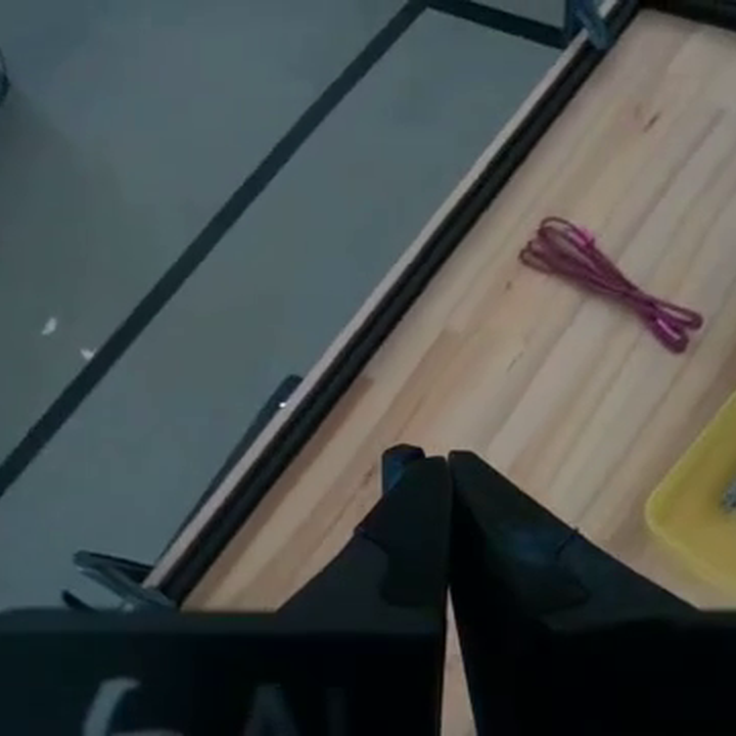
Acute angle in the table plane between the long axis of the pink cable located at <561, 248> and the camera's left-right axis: 43 deg
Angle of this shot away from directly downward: 28 deg
